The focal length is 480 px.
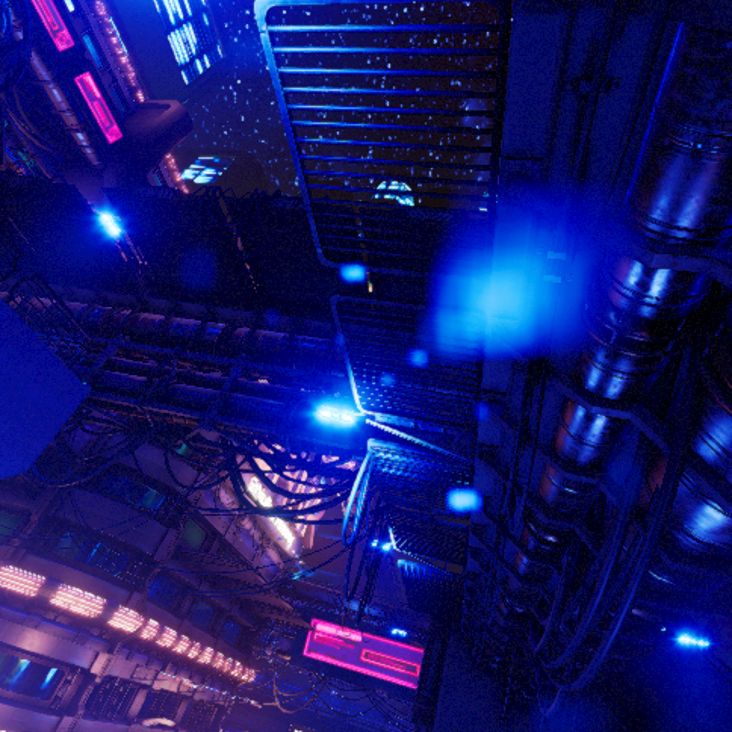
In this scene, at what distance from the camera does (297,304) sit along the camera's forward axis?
17.5m

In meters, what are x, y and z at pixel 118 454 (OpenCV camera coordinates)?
(-7.86, 2.84, 16.14)

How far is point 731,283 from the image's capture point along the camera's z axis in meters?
3.26

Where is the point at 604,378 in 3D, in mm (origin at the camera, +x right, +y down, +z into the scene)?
(2465, 131, 4816)

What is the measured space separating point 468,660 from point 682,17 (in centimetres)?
2236

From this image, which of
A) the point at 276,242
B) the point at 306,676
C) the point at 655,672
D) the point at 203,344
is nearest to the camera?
the point at 276,242

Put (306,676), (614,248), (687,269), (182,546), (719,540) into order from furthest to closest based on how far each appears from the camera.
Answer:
(306,676) > (182,546) > (719,540) > (614,248) > (687,269)

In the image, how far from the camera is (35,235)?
19.3 meters

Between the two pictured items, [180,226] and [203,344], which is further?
[203,344]

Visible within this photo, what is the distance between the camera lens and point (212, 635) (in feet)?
99.2

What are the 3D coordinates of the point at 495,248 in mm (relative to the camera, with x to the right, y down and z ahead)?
(1386, -1245, 5059)

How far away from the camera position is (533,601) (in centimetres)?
1109

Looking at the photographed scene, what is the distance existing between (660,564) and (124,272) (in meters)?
19.5

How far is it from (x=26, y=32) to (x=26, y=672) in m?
23.5

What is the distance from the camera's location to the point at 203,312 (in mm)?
18937

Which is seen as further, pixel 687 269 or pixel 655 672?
pixel 655 672

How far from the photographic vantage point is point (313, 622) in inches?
1565

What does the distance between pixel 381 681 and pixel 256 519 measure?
17.5 metres

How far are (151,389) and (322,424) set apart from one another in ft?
19.6

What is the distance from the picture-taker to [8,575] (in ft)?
66.0

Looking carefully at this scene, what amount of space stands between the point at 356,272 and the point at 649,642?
39.3ft

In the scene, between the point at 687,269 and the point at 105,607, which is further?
the point at 105,607

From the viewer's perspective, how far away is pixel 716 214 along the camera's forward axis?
127 inches
